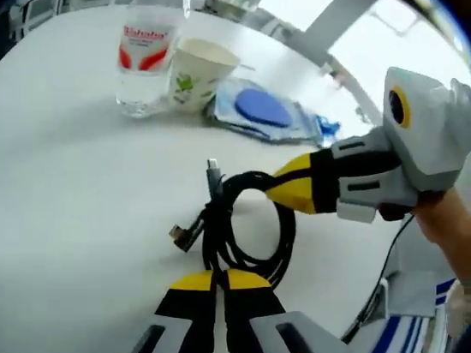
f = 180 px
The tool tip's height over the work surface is 3.1 centimetres.
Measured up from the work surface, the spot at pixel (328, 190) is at 8.8 centimetres.
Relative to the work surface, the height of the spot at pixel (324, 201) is 8.2 centimetres.
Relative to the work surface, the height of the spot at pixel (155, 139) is 0.0 centimetres.
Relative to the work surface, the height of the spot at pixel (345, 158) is 10.5 centimetres.
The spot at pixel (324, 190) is 8.5 centimetres above the work surface.
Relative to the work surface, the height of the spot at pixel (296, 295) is 0.0 centimetres.
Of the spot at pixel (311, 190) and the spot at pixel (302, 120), the spot at pixel (302, 120) is lower.
